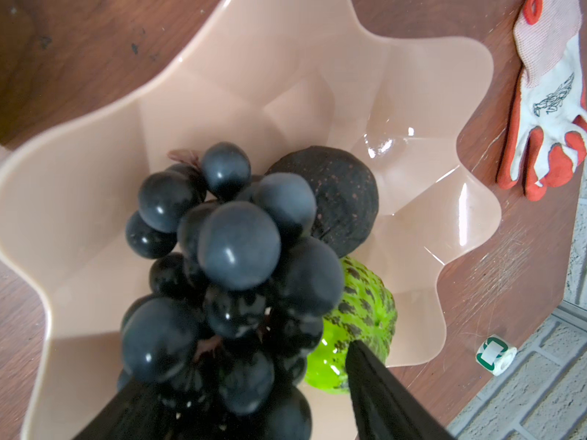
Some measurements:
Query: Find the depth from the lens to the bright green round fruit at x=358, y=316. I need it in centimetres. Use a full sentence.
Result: In this image, the depth of the bright green round fruit at x=358, y=316 is roughly 13.6 cm.
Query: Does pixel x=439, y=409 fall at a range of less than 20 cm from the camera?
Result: no
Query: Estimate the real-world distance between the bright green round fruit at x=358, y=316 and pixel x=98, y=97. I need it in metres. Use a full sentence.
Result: Pixel x=98, y=97 lies at a distance from the bright green round fruit at x=358, y=316 of about 0.162 m.
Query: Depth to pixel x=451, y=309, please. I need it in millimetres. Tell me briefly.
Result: The range from the camera to pixel x=451, y=309 is 361 mm.
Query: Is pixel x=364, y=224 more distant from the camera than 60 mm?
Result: yes
